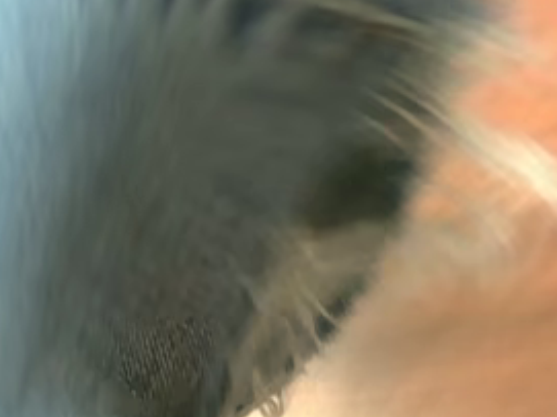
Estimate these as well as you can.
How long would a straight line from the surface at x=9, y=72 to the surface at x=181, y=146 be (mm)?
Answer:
About 48 mm.
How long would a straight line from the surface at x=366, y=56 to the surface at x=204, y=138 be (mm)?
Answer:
About 46 mm.
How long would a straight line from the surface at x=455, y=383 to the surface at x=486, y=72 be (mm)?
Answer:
About 87 mm.
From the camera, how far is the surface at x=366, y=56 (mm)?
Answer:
Roughly 173 mm.
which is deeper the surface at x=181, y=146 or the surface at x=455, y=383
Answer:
My answer is the surface at x=455, y=383.
